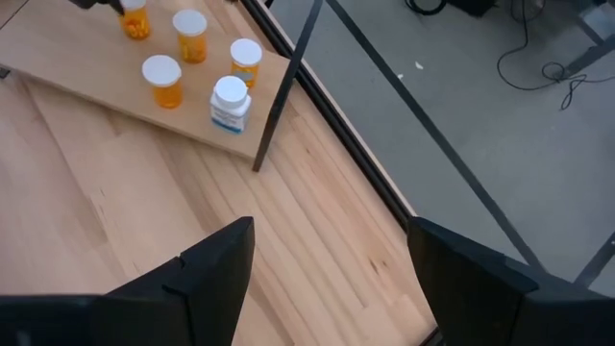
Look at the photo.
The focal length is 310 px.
Does the white bottle at [232, 100] measure less than 2 centimetres from side to side? Answer yes or no.
Answer: No.
Teleop here, how wide is the white cap at [160, 68] so I can set the jaws in centimeters? Leave out the unit.
Answer: 4.8
